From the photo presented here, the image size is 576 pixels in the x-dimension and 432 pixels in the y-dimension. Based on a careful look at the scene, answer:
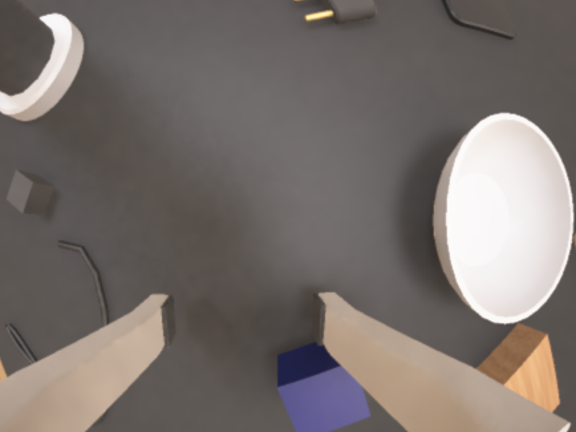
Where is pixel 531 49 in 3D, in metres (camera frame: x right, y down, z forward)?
(0.226, -0.137, 0.172)

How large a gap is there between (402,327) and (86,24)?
30.9 cm

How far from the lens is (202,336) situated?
155mm

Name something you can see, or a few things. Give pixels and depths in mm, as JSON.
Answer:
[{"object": "block", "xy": [319, 391], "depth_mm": 121}, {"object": "bowl", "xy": [503, 218], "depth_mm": 160}, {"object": "plug", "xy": [341, 0], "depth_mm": 148}]

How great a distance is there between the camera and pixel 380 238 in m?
0.160

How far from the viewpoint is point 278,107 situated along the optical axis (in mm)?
160

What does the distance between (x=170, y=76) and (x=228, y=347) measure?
6.57 inches

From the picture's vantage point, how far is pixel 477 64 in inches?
6.58

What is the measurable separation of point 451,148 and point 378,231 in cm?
7.3

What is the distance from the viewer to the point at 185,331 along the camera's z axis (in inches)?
6.07

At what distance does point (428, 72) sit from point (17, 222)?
30.8 cm

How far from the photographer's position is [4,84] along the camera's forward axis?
0.114m

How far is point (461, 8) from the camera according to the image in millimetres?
160

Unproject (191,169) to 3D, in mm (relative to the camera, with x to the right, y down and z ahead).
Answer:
(-53, -26, 157)

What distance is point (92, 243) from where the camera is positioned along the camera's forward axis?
0.501 ft
